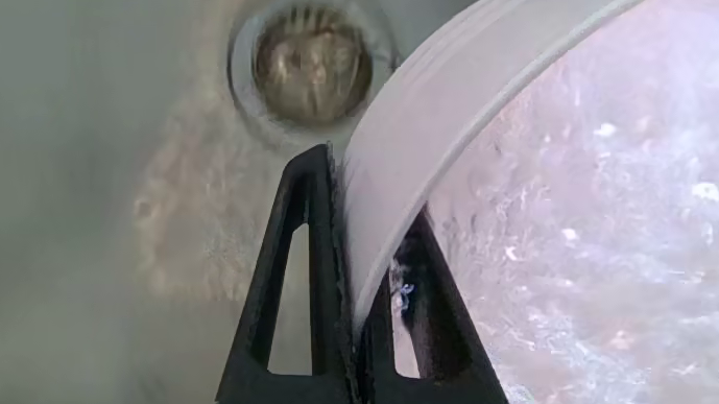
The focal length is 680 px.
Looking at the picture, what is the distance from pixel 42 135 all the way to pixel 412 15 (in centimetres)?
25.7

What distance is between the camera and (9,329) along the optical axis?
389 millimetres

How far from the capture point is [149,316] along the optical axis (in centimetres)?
41.9

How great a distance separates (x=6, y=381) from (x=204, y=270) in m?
0.14

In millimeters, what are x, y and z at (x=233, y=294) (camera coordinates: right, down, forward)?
(-84, 61, 437)

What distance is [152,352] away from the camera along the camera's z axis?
420mm

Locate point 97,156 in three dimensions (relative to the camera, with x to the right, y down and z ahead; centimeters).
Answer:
(-16.3, -2.9, 40.2)

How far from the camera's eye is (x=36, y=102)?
0.39 meters

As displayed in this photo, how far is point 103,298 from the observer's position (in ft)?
1.34

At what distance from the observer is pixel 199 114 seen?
42.3cm

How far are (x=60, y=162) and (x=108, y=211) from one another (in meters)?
0.04

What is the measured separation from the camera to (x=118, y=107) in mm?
404

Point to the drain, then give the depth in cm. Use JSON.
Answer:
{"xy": [315, 63], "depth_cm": 44.8}

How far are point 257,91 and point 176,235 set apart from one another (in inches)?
4.21

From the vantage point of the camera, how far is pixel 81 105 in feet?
1.30

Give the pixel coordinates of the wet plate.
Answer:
[643, 254]
